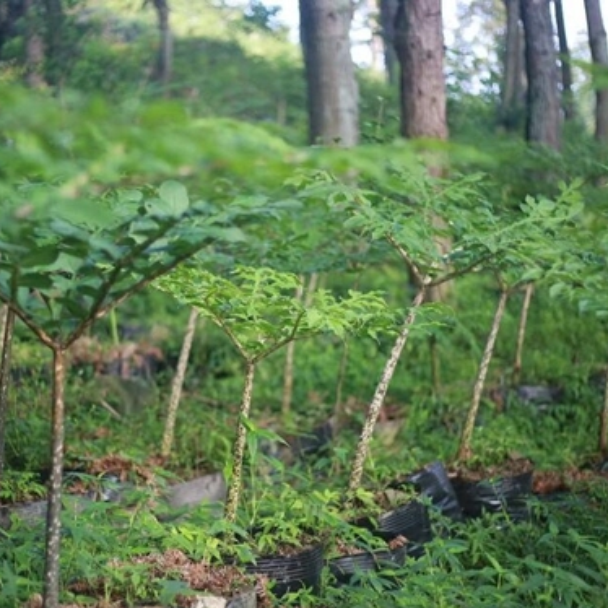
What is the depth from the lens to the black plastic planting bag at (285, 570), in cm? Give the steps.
Edges: (247, 570), (324, 554)
Real size parallel to the image plane: about 30.5 cm
Apparent size = sqrt((324 - 247)^2 + (570 - 554)^2) = 79 px
Focal length: about 1000 px
Depth = focal length * real size / apparent size = 1000 * 30.5 / 79 = 386.1 cm
